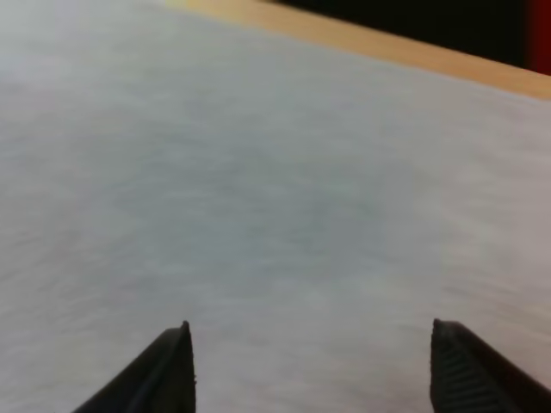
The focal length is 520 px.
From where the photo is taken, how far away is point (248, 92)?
1.539 ft

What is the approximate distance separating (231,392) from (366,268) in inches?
4.91

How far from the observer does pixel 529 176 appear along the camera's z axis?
0.40 m

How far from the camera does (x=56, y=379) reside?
34.6 cm

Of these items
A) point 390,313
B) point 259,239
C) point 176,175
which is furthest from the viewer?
point 176,175

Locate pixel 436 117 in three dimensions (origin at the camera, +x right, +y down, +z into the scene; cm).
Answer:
(12.9, -8.1, 43.9)

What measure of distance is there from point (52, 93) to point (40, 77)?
0.03 m

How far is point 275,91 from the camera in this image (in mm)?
467

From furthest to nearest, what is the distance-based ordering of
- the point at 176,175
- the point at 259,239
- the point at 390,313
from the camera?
the point at 176,175, the point at 259,239, the point at 390,313

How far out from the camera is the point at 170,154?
438 millimetres

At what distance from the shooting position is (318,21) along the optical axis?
0.51 metres

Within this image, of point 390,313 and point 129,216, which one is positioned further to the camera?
point 129,216

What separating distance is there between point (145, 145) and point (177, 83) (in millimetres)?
74

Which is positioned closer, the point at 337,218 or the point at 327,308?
the point at 327,308

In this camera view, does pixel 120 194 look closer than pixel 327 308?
No

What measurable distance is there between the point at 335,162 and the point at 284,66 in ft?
0.39

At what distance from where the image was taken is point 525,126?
1.402 ft

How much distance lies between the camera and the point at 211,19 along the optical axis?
524 mm

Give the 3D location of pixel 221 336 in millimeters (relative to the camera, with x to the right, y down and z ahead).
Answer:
(-40, 82, 353)

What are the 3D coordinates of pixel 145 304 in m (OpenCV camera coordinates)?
(-0.096, 0.063, 0.369)

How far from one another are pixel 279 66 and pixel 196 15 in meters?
0.11

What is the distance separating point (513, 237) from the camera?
1.236 feet

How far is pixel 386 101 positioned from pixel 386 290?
6.93 inches
